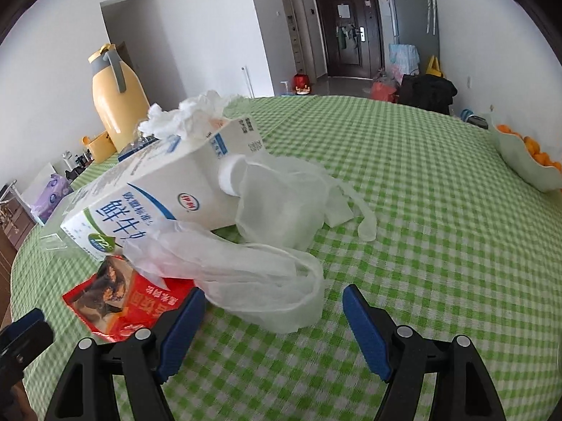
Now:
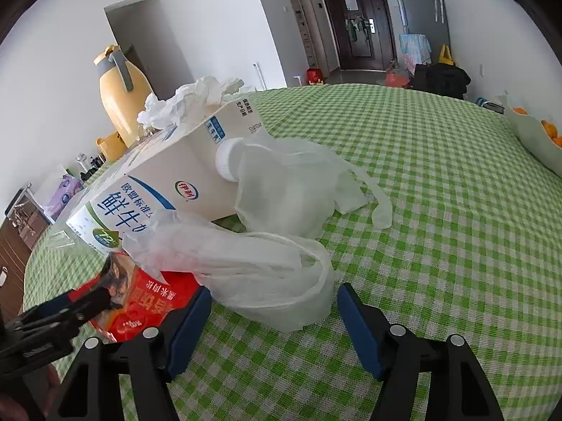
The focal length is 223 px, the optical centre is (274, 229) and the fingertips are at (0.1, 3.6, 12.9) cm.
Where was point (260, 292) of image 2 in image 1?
[260, 298]
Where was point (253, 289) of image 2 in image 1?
[254, 295]
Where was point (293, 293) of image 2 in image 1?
[290, 300]
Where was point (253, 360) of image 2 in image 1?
[254, 359]
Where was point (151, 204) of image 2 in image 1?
[151, 213]
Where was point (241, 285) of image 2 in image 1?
[242, 292]
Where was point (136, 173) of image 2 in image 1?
[140, 183]
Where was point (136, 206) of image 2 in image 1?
[137, 214]
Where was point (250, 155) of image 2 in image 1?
[251, 173]
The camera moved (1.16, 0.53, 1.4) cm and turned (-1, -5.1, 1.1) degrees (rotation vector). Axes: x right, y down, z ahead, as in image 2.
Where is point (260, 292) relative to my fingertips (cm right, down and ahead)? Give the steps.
Same point in image 1: (260, 298)
Lens distortion: small
With the camera's turn undone = (260, 298) rotated by (1, 5.1, -1.1) degrees = (281, 294)
Parallax in x = 281 − 260 = 21 px
Pixels from centre = 281 − 274 = 7 px
Depth = (focal length × move right − pixels from centre × move ahead) ÷ parallax = (223 × 1.16 − 7 × 1.4) ÷ 21 = (258.68 − 9.8) ÷ 21 = 248.88 ÷ 21 = 11.9 cm
Right of the camera = (x − centre x) × depth ÷ focal length = (260 − 274) × 11.9 ÷ 223 = -0.7 cm
Down from the camera = (y − centre y) × depth ÷ focal length = (292 − 229) × 11.9 ÷ 223 = 3.4 cm
Offset = (right, down, depth) − fingertips = (-0.7, 3.4, 11.9) − (0.1, 3.6, 12.9) = (-0.8, -0.2, -1.0) cm
Is that point where the fingertips would close? yes
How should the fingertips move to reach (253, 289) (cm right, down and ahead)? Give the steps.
Same point in image 1: (254, 295)
Lens distortion: small
With the camera's turn undone = (254, 295) rotated by (1, 5.1, -1.1) degrees = (275, 291)
Parallax in x = 275 − 253 = 22 px
Pixels from centre = 275 − 274 = 1 px
Depth = (focal length × move right − pixels from centre × move ahead) ÷ parallax = (223 × 1.16 − 1 × 1.4) ÷ 22 = (258.68 − 1.4) ÷ 22 = 257.28 ÷ 22 = 11.7 cm
Right of the camera = (x − centre x) × depth ÷ focal length = (253 − 274) × 11.7 ÷ 223 = -1.1 cm
Down from the camera = (y − centre y) × depth ÷ focal length = (289 − 229) × 11.7 ÷ 223 = 3.1 cm
Offset = (right, down, depth) − fingertips = (-1.1, 3.1, 11.7) − (0.1, 3.6, 12.9) = (-1.2, -0.5, -1.2) cm
Is that point where the fingertips would close? yes
